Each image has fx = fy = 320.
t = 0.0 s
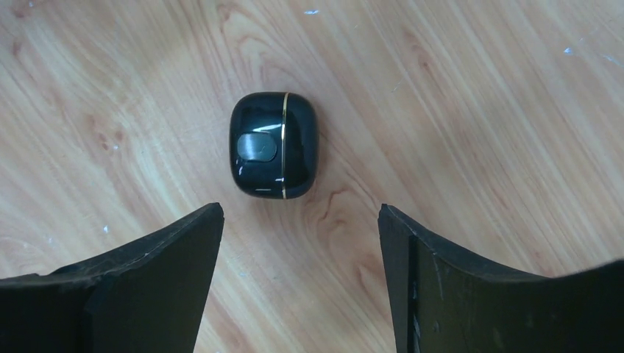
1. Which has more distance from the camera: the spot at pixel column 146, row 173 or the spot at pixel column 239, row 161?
the spot at pixel column 146, row 173
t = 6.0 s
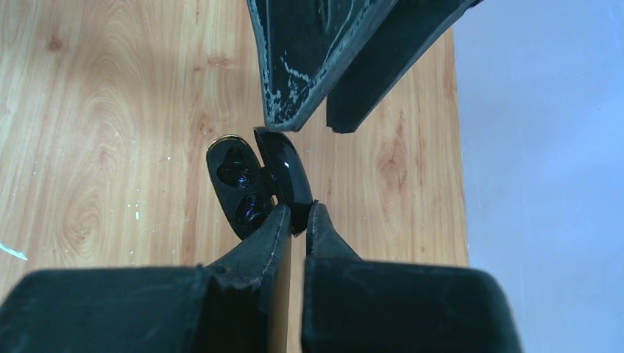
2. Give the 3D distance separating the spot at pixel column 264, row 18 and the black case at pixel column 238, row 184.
0.070 metres
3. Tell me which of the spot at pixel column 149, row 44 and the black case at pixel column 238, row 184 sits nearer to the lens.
the black case at pixel column 238, row 184
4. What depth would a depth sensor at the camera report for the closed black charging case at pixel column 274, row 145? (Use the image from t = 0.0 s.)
0.149 metres
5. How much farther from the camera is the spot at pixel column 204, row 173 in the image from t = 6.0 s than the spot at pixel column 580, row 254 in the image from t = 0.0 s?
0.208 metres
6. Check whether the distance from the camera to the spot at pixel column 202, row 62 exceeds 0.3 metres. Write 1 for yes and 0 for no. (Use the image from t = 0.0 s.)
0
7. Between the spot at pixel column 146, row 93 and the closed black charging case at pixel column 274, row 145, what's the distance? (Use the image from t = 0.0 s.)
0.087 metres
